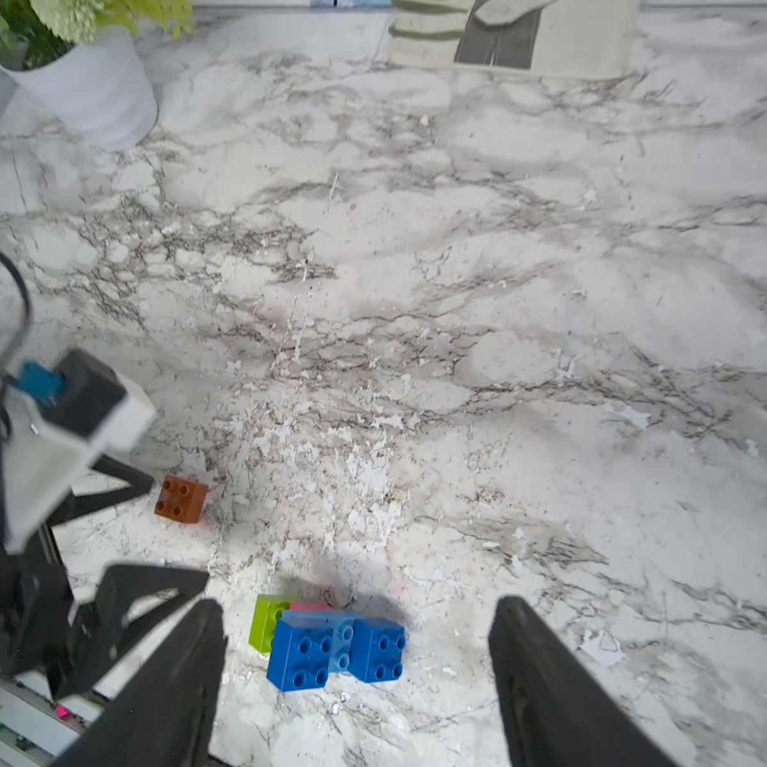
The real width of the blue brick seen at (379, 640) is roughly 3.7 centimetres.
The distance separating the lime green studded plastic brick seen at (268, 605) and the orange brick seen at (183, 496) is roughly 11.1 centimetres.
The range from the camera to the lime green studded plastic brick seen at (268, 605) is 30.4 centimetres.
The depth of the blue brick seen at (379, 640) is 28.5 centimetres.
